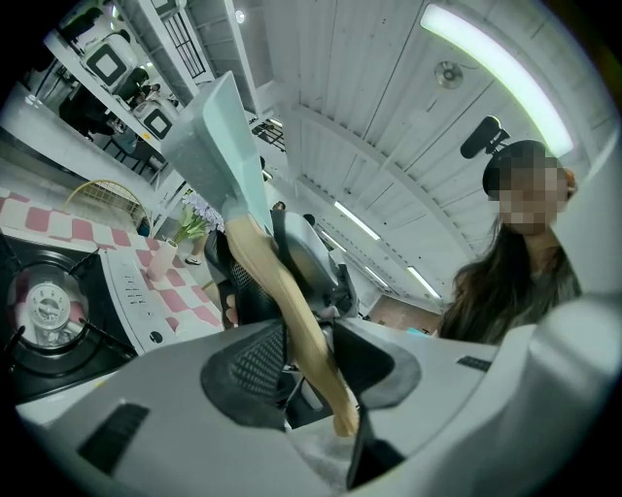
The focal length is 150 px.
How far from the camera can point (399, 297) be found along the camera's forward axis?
13.667 ft

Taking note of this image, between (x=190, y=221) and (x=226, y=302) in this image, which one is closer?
(x=226, y=302)

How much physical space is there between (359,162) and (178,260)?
2567 mm

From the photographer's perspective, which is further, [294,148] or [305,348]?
[294,148]

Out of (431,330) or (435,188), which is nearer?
(435,188)

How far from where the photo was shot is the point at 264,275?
91 millimetres

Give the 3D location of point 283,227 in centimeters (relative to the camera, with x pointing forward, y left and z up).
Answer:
(8.0, 1.4, 1.1)

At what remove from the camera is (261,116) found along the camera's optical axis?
1.11 m

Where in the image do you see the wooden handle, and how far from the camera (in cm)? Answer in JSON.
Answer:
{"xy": [262, 261], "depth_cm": 9.1}

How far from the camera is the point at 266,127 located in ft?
13.16

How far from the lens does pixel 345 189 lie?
303.0 cm

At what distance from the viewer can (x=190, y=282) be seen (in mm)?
448

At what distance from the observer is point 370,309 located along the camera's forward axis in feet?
14.57

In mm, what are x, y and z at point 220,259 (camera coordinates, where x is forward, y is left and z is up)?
(95, 64, -9)

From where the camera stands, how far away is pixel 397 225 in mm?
2740

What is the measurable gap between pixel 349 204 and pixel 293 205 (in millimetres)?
1762

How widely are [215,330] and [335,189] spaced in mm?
3450

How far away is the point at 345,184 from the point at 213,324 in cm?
312.5
